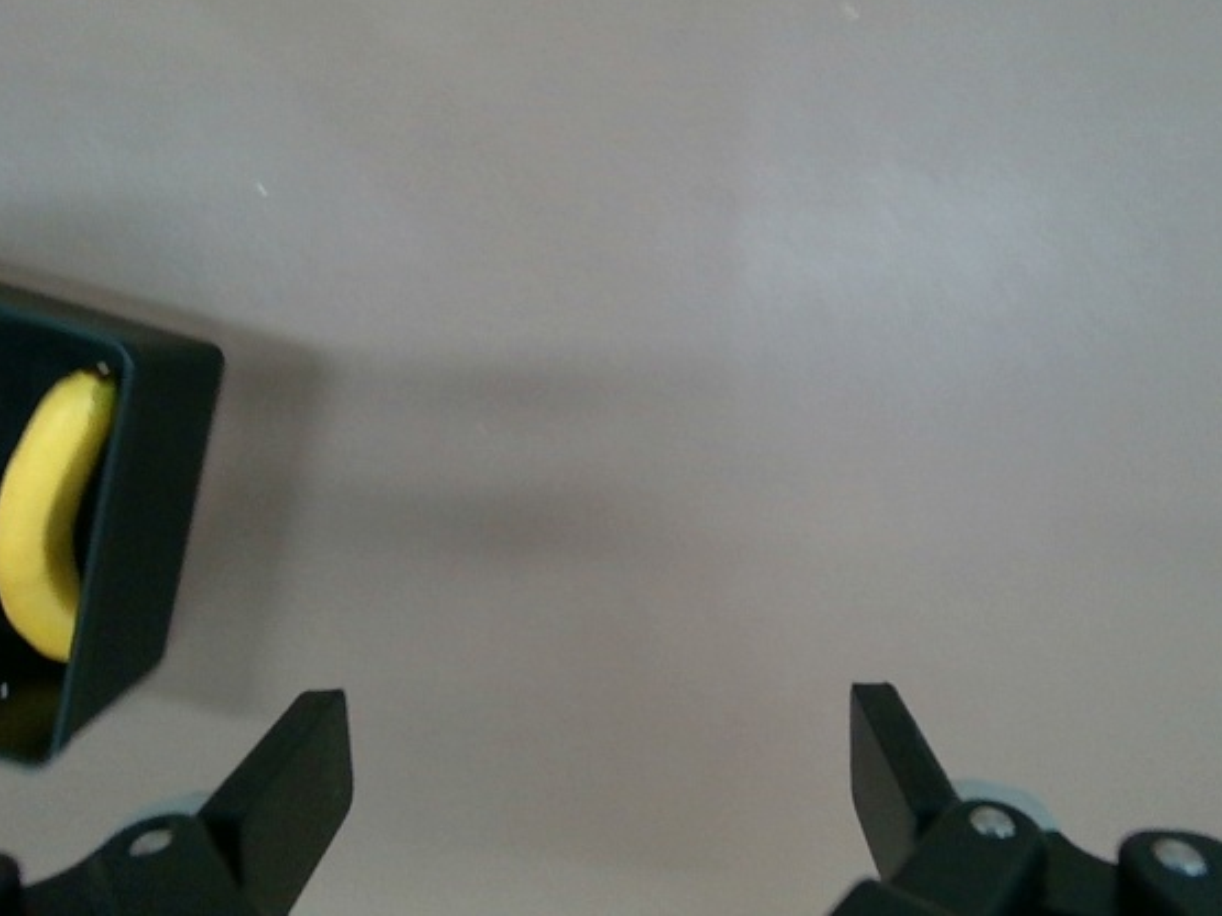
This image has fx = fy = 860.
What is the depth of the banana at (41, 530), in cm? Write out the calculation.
True size ≈ 16.2 cm
Edge pixels: (22, 637), (69, 375)
Size in the image = √((69 - 22)² + (637 - 375)²) = 266 px
Depth = focal length · true size / size in the image = 860 · 16.2 / 266 = 52.4 cm
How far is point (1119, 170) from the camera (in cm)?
47.9
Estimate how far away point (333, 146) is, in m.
0.511
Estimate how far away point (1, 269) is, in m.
0.535
